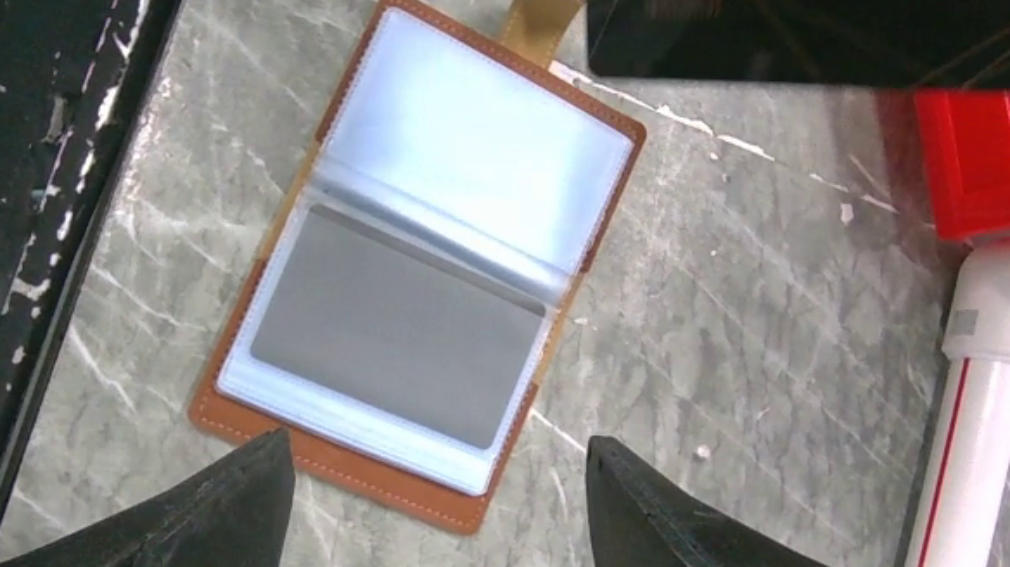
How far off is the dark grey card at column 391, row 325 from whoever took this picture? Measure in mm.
~250 mm
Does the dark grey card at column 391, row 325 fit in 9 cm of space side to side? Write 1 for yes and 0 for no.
1
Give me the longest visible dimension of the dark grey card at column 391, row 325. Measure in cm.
~8.6 cm
